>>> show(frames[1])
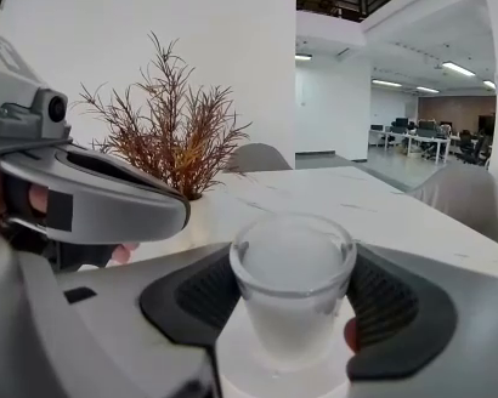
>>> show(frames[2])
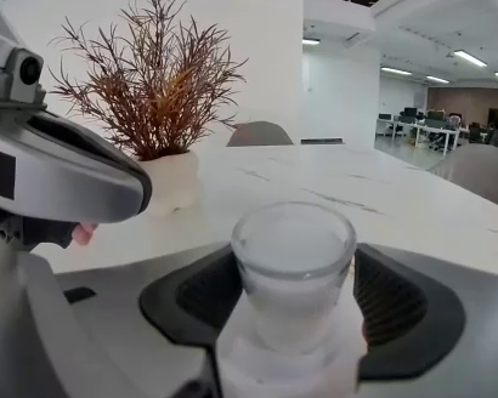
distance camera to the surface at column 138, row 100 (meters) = 0.18
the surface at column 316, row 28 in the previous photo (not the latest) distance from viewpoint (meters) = 2.05
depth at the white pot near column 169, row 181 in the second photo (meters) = 0.24
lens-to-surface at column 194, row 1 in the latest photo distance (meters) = 0.66
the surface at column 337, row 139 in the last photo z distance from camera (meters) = 3.78
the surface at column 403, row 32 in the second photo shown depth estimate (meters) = 1.55
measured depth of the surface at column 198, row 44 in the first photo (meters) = 0.84
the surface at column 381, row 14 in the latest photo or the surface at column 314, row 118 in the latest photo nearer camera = surface at column 381, row 14 in the latest photo
